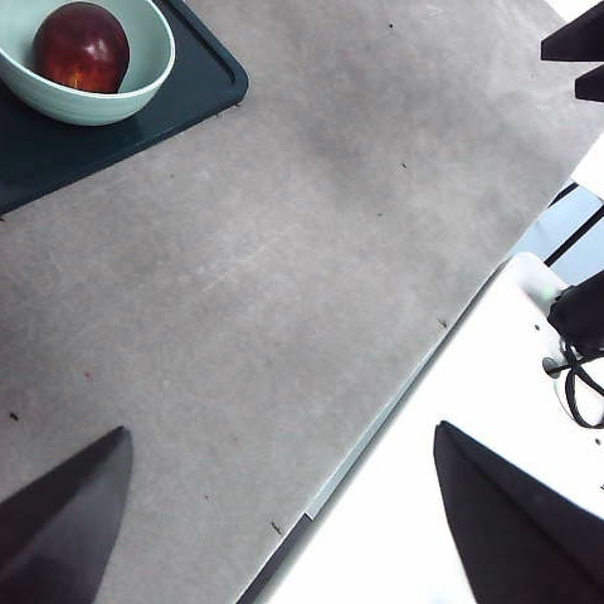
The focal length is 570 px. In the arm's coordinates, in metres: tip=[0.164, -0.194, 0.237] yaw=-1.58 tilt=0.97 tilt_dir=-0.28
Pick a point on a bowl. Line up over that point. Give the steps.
Bowl: pixel (142, 69)
Where the gripper would land: (132, 572)
Error right in the picture ≈ -0.044 m
Error up in the picture ≈ 0.316 m
Picture right, in the arm's axes = (cos(yaw), sin(yaw)) = (cos(-1.58), sin(-1.58)) = (-0.009, -1.000)
Picture up, in the arm's axes = (-sin(yaw), cos(yaw)) = (1.000, -0.009)
Move = error right · picture right + error up · picture up = -0.044 · (-0.009, -1.000) + 0.316 · (1.000, -0.009) = (0.316, 0.041) m
Target = tip + move = (0.164, -0.194) + (0.316, 0.041) = (0.480, -0.153) m
Distance to move = √(0.316² + 0.041²) = 0.319 m
Lined up before the move (within 0.02 m)? 0.319 ≥ 0.02, so no
